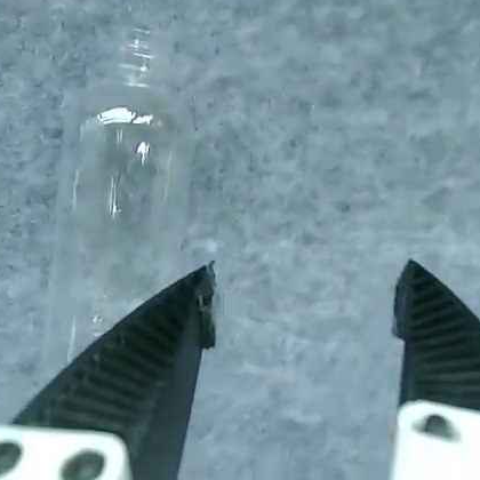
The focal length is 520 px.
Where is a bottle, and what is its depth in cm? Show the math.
Pixel: (128, 140)
Edge pixels: (58, 198), (187, 210)
Apparent size = √((187 − 58)² + (210 − 198)²) = 130 px
True size ≈ 4.9 cm
Distance = focal length × true size ÷ apparent size = 520 × 4.9 ÷ 130 = 19.6 cm
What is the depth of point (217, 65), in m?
0.176
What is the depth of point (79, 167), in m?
0.190
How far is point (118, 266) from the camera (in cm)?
19.4
